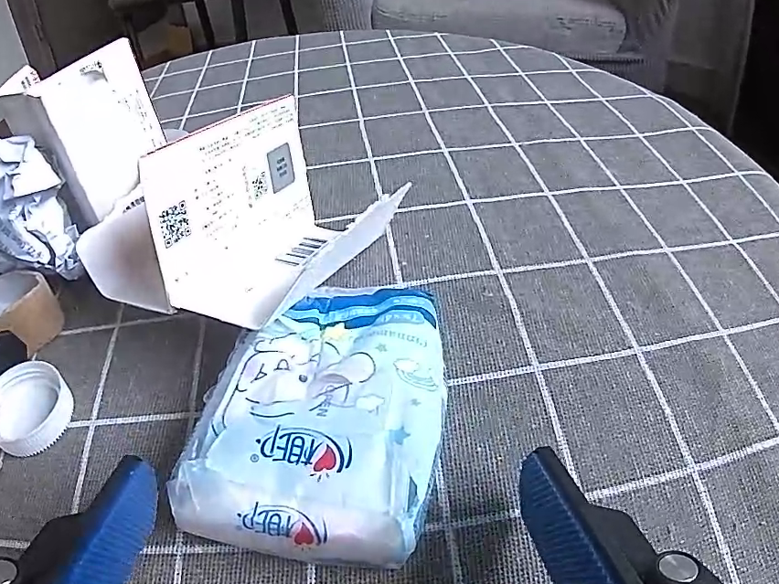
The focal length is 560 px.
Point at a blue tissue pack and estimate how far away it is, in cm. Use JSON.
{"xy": [329, 402], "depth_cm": 12.6}
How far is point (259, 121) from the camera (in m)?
0.157
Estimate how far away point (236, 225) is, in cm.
16.1
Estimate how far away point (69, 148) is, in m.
0.165
